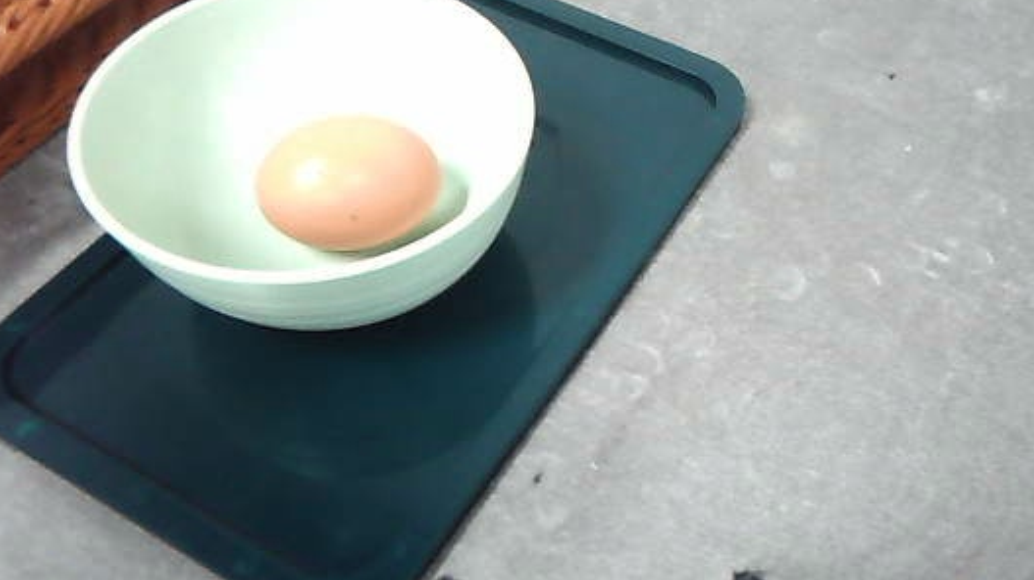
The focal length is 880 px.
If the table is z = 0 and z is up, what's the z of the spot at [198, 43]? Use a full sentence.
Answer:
Measured up from the table, the spot at [198, 43] is at 55 millimetres.
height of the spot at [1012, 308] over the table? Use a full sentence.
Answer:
Relative to the table, the height of the spot at [1012, 308] is 0 millimetres.
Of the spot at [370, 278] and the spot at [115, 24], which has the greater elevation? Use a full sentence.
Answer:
Of the spot at [370, 278] and the spot at [115, 24], the spot at [370, 278] is higher.
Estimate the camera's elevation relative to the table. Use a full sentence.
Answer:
The camera is 247 millimetres above the table.
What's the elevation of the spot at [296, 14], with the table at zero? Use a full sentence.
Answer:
Measured up from the table, the spot at [296, 14] is at 53 millimetres.
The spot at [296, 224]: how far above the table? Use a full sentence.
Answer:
The spot at [296, 224] is 34 millimetres above the table.
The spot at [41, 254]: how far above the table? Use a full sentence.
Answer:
Measured up from the table, the spot at [41, 254] is at 0 millimetres.
